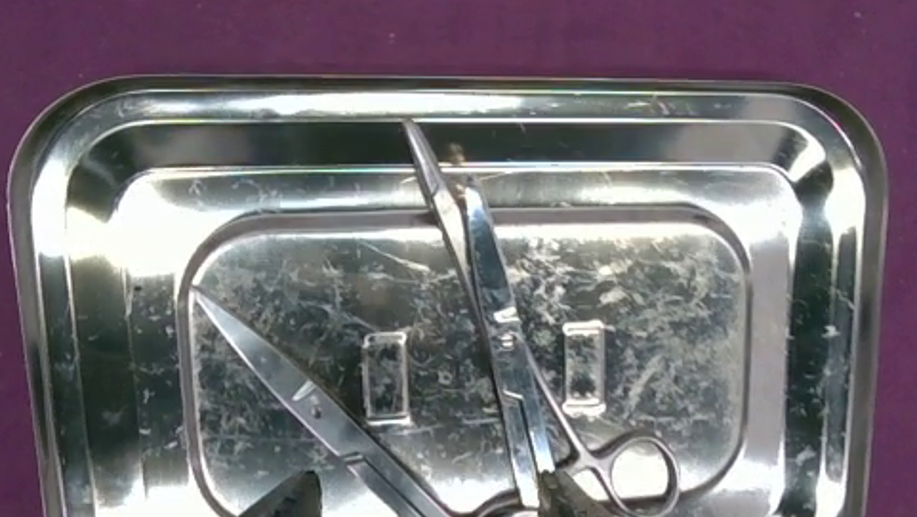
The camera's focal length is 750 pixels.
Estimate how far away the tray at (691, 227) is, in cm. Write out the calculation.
Actual size ≈ 25.0 cm
Edges: (31, 371), (874, 371)
Size in the image = 874 - 31 = 843 px
Distance from the camera = focal length * actual size / size in the image = 750 * 25.0 / 843 = 22.2 cm
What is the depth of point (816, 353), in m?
0.238
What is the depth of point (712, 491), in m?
0.240
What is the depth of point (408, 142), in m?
0.207
